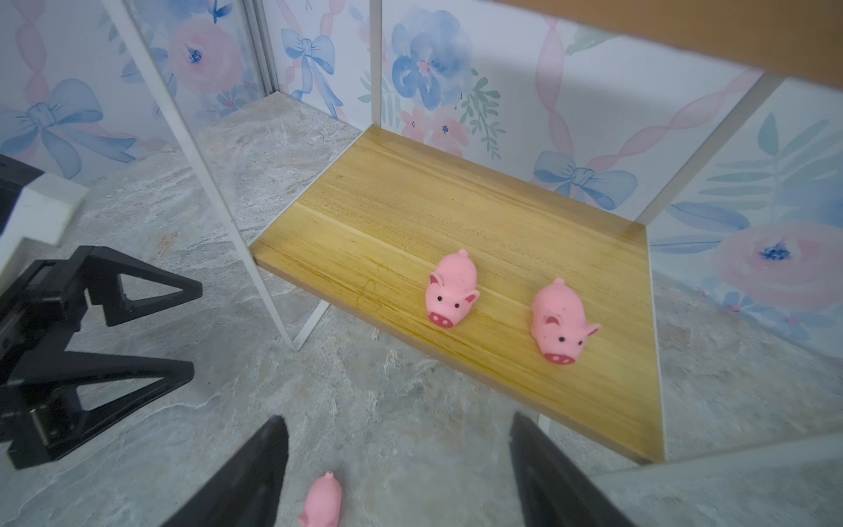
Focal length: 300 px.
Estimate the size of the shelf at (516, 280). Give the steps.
Physical size ≈ 29.1 cm
Edges: (318, 178), (656, 353)
Apparent size = √((656 - 318)² + (353 - 178)²) = 381 px
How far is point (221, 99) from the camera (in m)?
0.647
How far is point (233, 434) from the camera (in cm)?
29.3
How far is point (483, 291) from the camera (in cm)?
21.7
